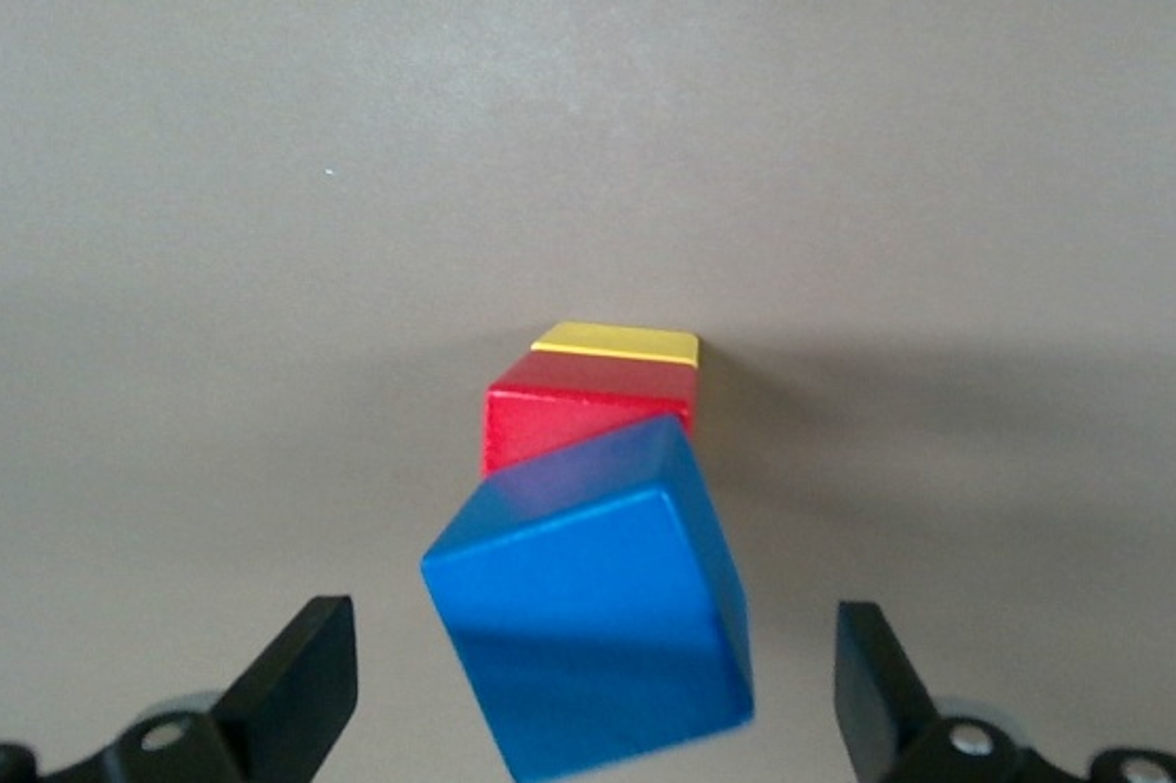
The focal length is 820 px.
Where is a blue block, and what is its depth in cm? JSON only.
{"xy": [584, 587], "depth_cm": 14.7}
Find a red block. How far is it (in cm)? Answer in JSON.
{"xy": [553, 401], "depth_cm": 19.1}
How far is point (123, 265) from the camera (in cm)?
29.3
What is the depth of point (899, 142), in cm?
27.4
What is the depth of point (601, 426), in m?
0.19
